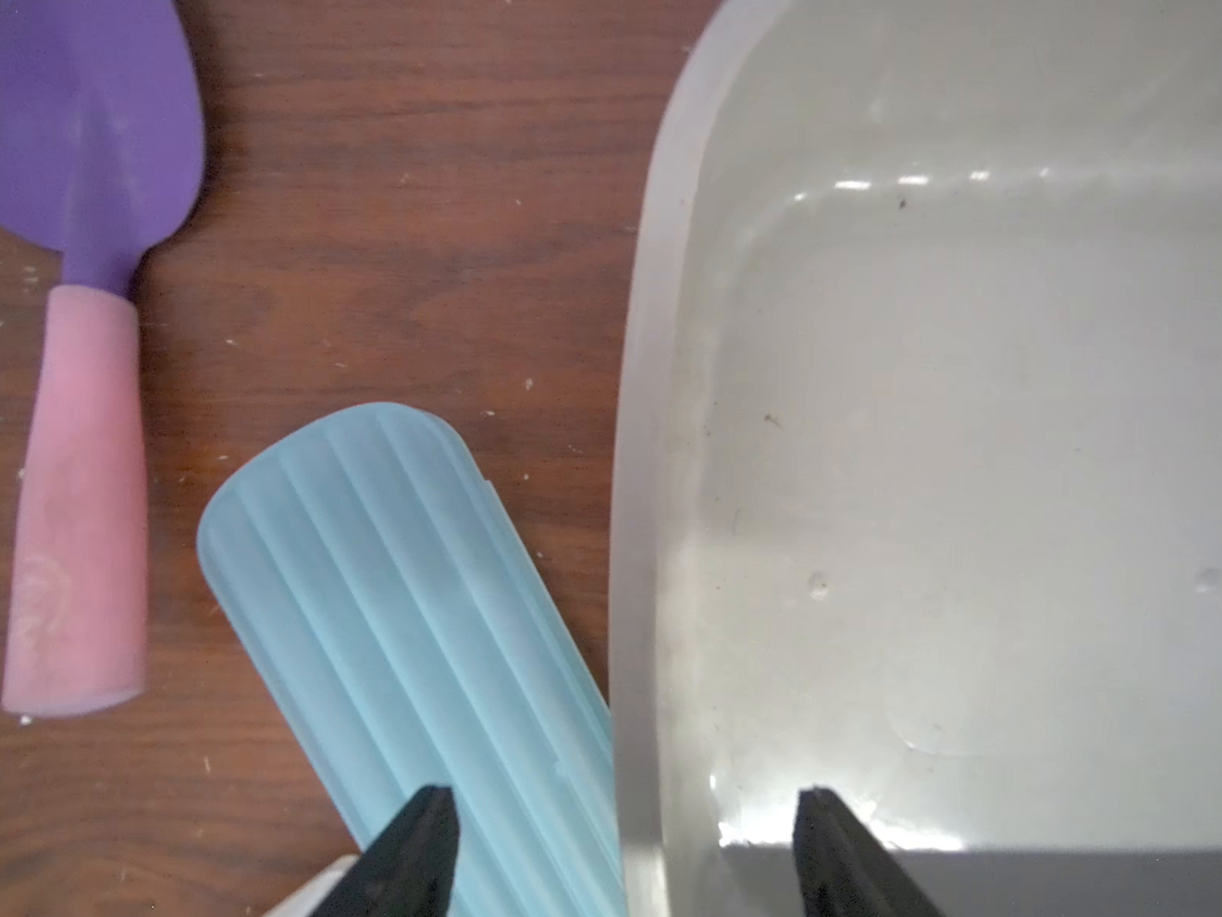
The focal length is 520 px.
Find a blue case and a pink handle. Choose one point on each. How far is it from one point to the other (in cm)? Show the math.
Blue case: at (403, 603), depth ≈ 14.4 cm
Pink handle: at (76, 400), depth ≈ 13.5 cm
Difference across the image ≈ 9.6 cm
Depth difference = 14.4 - 13.5 = 0.9 cm
Distance = √(difference across the image² + depth difference²) = √(9.6² + 0.9²) = 9.6 cm
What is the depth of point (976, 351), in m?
0.152
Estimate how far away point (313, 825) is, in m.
0.165
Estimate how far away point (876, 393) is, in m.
0.153
